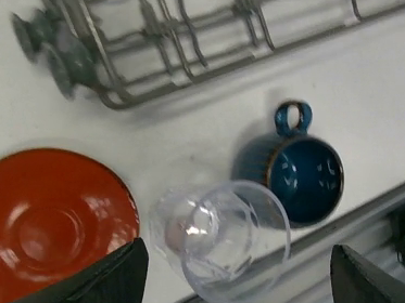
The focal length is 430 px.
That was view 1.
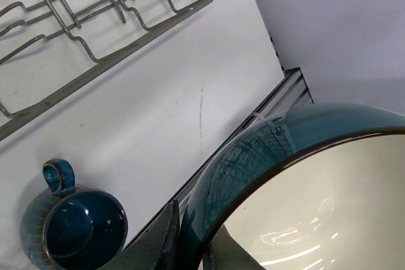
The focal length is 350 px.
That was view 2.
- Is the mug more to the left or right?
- Left.
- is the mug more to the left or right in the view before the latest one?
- Right.
